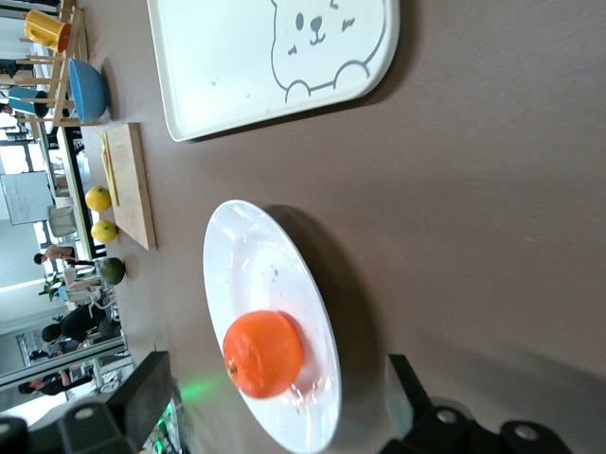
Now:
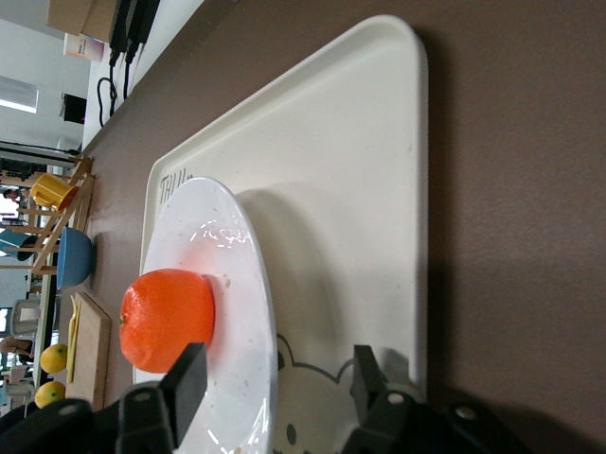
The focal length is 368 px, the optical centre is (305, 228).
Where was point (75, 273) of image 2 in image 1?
[94, 107]
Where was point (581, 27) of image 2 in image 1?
out of view
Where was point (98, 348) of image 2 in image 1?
[133, 149]
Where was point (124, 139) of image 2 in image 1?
out of view
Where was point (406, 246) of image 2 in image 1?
out of view
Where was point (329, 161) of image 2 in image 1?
out of view
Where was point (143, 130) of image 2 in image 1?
out of view
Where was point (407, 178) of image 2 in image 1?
out of view
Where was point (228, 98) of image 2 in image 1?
out of view
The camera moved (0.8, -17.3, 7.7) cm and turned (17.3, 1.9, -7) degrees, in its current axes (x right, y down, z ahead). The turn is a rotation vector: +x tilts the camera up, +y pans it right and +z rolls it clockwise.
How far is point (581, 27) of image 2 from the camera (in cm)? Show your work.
Same point in image 1: out of view, so can't triangulate
Depth by eye ≈ 11.3 cm
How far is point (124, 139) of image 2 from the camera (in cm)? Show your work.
Same point in image 1: out of view, so can't triangulate
Depth by eye ≈ 64.1 cm
